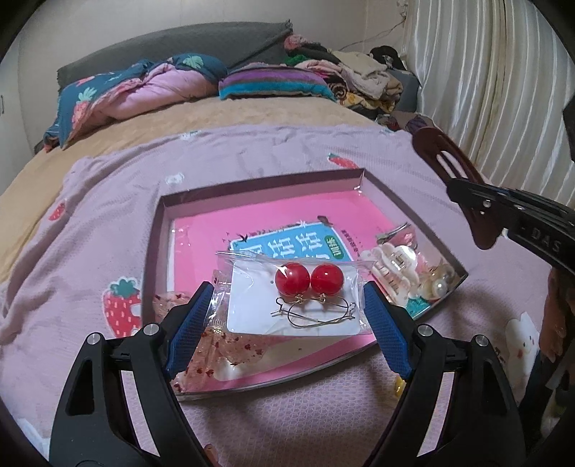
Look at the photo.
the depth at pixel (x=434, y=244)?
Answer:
Approximately 22.2cm.
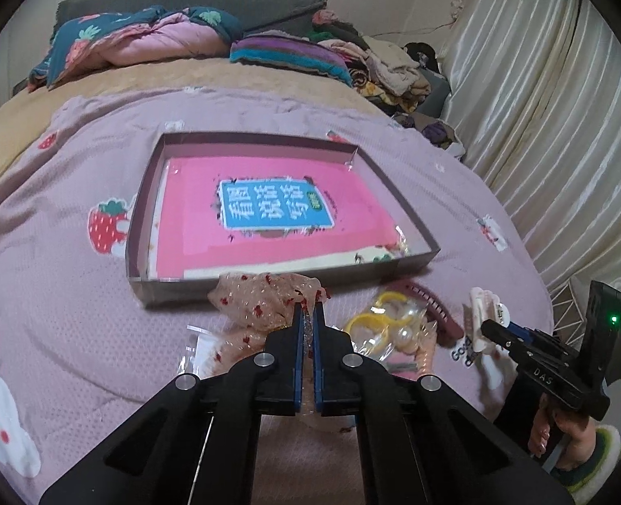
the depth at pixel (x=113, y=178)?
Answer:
Approximately 22.1cm.
